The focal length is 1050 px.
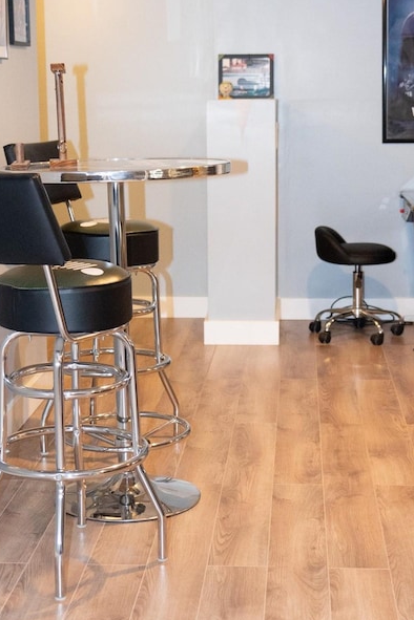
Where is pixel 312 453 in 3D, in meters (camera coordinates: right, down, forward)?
(0.39, 0.53, 3.93)

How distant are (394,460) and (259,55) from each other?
2.89 m

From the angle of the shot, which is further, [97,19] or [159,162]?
[97,19]

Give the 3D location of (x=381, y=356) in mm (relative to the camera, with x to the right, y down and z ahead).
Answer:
(896, 236, 5374)

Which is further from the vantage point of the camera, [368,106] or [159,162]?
[368,106]

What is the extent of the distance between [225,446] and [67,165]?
134cm

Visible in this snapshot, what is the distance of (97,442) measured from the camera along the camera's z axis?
4.09 m

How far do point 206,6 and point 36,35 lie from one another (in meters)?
1.78

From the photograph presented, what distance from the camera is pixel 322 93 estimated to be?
6040 millimetres

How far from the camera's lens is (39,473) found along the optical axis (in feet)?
9.25

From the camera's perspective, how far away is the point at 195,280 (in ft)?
20.9

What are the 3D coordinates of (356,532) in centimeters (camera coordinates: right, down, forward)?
(46, 68, 324)

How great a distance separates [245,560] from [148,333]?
119 inches

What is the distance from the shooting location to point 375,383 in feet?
16.0

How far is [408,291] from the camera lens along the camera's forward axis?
6.23 m

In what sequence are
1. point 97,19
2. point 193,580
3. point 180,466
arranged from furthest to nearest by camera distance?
point 97,19 → point 180,466 → point 193,580

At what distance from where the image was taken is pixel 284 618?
2.73 m

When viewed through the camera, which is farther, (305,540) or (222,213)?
(222,213)

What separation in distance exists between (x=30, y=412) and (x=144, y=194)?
211cm

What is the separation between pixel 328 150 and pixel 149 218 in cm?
115

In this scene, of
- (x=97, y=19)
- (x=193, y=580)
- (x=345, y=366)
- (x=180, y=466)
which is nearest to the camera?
(x=193, y=580)

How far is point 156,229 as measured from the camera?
3922 millimetres

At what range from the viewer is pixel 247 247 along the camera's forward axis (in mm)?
5633
